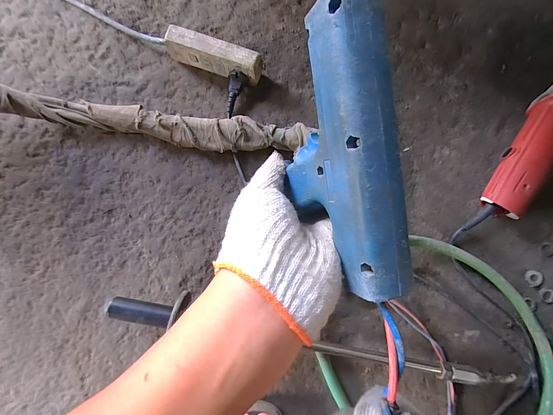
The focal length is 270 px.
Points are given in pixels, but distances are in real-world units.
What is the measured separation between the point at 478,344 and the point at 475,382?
0.06 meters

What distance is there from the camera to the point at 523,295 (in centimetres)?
43.3

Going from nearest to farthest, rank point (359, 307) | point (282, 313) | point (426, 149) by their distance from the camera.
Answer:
point (282, 313) → point (359, 307) → point (426, 149)

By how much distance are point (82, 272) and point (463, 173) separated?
25.23 inches

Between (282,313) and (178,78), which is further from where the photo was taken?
(178,78)

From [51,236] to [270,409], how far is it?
42.4 cm

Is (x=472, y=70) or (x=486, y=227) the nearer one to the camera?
(x=486, y=227)

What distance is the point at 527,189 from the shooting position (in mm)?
404

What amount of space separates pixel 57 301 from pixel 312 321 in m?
0.46

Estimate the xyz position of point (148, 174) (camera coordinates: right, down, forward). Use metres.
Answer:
(-0.212, -0.056, 0.455)

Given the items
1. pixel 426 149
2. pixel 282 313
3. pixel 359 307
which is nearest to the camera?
pixel 282 313

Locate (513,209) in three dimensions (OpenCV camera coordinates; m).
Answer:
(0.346, 0.004, 0.400)

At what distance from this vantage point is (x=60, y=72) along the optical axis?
47.4 cm

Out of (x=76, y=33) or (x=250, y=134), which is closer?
(x=250, y=134)

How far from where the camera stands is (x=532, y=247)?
1.450ft

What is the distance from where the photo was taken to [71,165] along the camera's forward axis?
0.45 meters

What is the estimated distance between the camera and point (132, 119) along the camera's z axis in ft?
1.44

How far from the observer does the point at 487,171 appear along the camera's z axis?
0.46 metres

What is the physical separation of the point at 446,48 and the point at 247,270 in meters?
0.58

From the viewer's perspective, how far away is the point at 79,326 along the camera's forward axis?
1.375 feet

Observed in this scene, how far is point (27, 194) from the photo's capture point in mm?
441

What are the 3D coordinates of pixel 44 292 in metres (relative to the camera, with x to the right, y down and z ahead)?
(-0.360, 0.132, 0.425)

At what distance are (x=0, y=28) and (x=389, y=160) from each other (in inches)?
27.72
